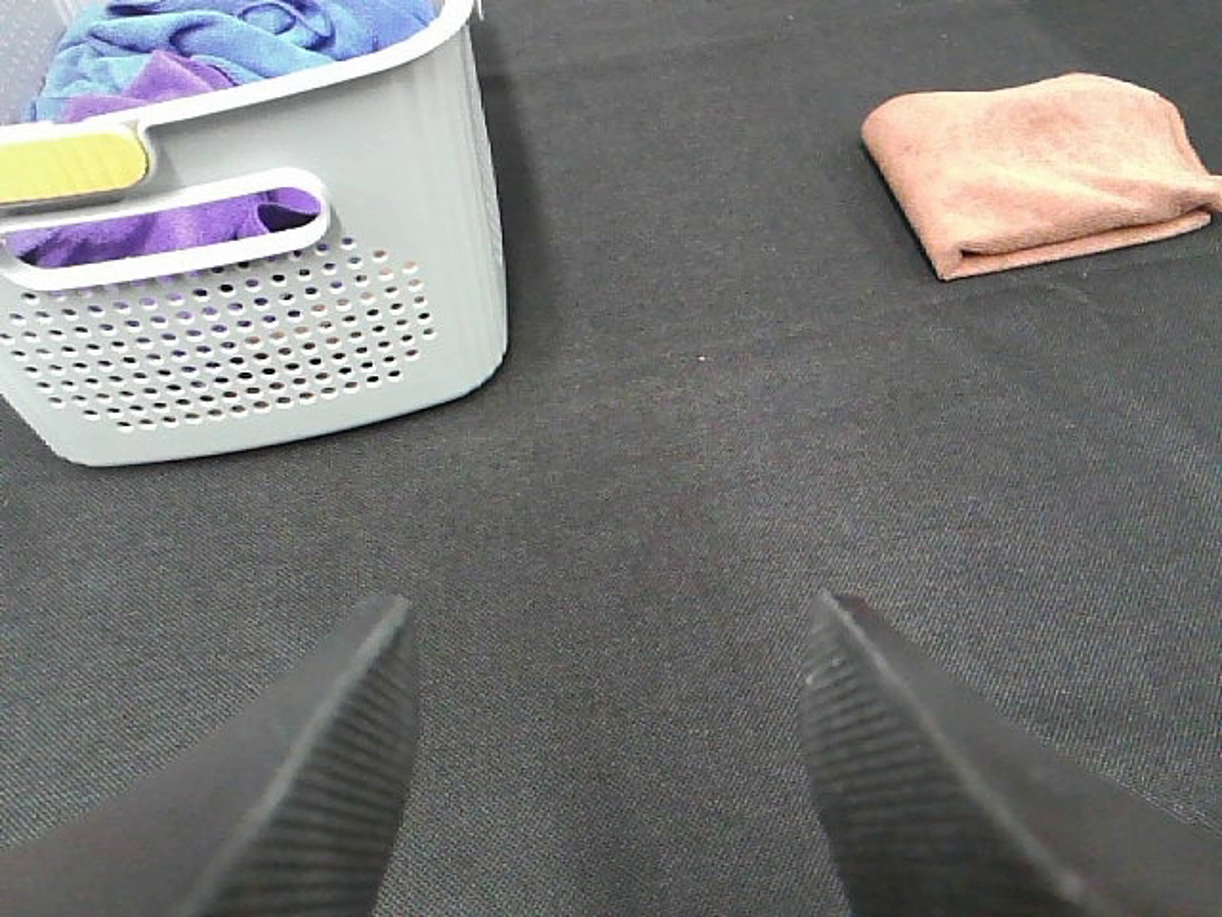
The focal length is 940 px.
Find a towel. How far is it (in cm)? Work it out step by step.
Pixel: (1066, 167)
Edges: (895, 193), (1188, 139)
Apparent size = √((1188 − 895)² + (193 − 139)²) = 298 px
True size ≈ 17.1 cm
Depth = focal length × true size ÷ apparent size = 940 × 17.1 ÷ 298 = 53.9 cm
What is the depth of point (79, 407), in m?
0.41
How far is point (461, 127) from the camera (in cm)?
37.4
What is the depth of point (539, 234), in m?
0.55
